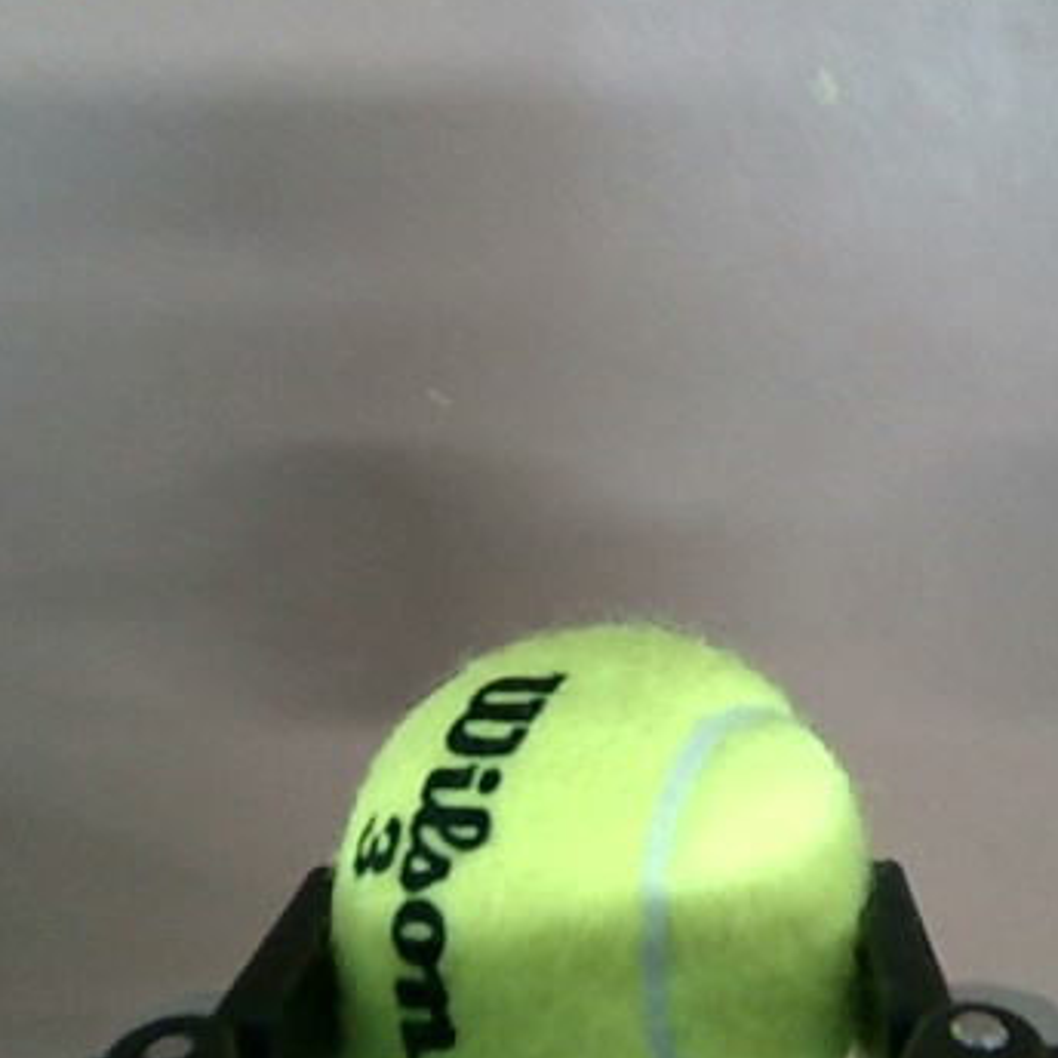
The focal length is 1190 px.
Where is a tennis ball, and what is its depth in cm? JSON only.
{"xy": [604, 871], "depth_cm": 12.4}
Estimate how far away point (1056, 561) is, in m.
0.285
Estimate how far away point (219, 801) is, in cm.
29.4
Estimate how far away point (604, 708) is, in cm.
13.4
